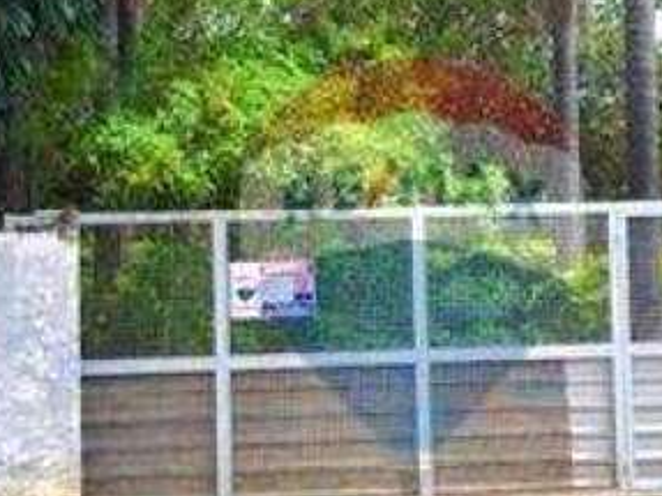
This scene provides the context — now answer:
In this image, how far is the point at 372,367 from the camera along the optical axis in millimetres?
10871

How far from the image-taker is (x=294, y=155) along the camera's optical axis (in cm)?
1300

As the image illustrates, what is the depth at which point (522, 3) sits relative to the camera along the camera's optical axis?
2410cm

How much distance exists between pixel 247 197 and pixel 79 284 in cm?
250

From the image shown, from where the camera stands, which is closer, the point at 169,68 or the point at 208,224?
the point at 208,224

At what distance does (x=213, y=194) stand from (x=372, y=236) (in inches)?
99.9

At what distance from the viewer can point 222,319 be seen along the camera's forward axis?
10856mm

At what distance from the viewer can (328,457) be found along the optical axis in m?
10.9

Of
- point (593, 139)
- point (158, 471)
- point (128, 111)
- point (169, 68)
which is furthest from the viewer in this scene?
point (593, 139)

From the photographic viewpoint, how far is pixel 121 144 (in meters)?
13.0

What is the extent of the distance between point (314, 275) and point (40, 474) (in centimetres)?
202

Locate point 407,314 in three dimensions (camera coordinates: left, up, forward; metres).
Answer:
(-0.47, -0.41, 10.93)

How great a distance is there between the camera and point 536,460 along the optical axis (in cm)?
1096

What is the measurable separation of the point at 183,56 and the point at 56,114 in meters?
4.67

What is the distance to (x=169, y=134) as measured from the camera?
13164mm

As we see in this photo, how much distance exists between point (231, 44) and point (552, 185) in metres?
3.45

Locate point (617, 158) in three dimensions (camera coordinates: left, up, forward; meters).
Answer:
(-3.84, 1.21, 23.81)

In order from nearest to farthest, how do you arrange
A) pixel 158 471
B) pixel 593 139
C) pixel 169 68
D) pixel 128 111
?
pixel 158 471
pixel 128 111
pixel 169 68
pixel 593 139

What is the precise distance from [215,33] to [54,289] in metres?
10.5

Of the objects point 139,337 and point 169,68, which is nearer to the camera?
point 139,337

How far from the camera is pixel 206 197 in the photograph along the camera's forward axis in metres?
13.2

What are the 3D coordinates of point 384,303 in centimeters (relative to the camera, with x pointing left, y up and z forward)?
(-33, -34, 1093)

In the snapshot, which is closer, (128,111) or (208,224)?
(208,224)
